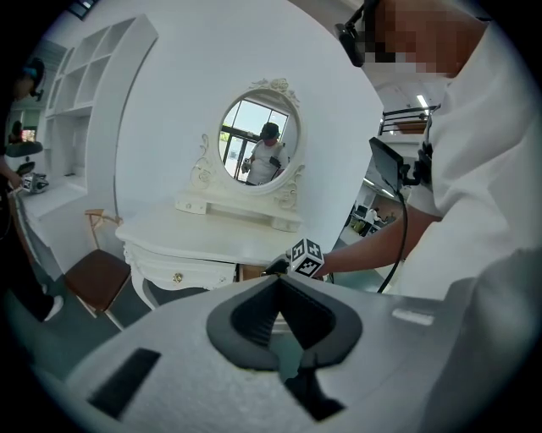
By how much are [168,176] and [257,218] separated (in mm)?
605

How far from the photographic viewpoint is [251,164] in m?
0.738

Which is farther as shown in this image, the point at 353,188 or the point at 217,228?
the point at 353,188

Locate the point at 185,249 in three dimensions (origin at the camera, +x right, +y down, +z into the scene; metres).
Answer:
(-0.308, 0.114, 0.388)

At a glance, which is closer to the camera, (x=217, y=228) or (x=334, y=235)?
(x=217, y=228)

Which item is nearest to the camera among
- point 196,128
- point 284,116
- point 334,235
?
point 196,128

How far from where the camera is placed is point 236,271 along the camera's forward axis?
46.3 centimetres

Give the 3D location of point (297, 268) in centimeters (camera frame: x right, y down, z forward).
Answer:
(6.2, 13.4, 31.1)

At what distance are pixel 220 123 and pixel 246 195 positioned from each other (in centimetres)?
44.5

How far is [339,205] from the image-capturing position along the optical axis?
984 millimetres

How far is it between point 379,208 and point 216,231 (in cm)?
610.6

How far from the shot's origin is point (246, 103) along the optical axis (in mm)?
586

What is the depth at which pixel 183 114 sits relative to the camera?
0.508m

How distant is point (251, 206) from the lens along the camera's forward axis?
0.739m

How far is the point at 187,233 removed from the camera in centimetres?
46.2

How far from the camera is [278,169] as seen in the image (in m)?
0.777

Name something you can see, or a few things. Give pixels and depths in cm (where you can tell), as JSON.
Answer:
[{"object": "brown chair", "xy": [98, 275]}, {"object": "dressing table", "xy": [199, 237], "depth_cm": 47.2}, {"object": "oval mirror", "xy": [259, 143]}]

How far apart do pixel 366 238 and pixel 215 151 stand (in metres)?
0.786
